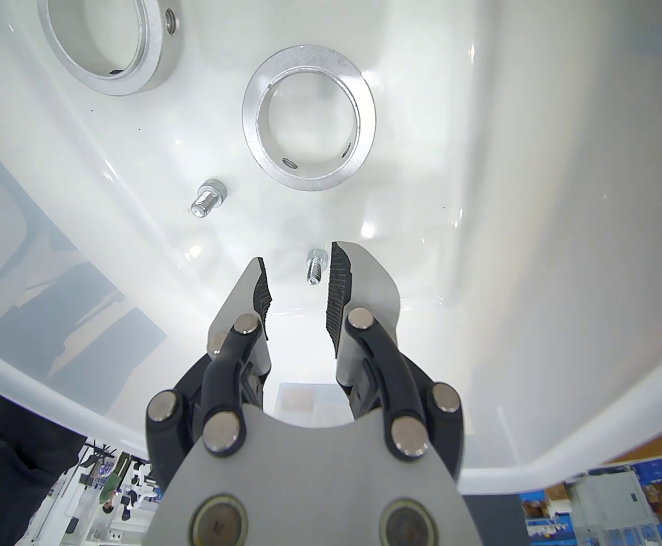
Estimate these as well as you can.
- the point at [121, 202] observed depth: 0.137 m.
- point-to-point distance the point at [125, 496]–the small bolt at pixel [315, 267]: 7.271 m.
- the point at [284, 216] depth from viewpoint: 0.134 m.
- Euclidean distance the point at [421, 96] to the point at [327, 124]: 0.037 m.
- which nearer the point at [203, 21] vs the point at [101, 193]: The point at [203, 21].
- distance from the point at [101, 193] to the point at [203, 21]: 0.105 m.
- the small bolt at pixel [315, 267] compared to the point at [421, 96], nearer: The point at [421, 96].
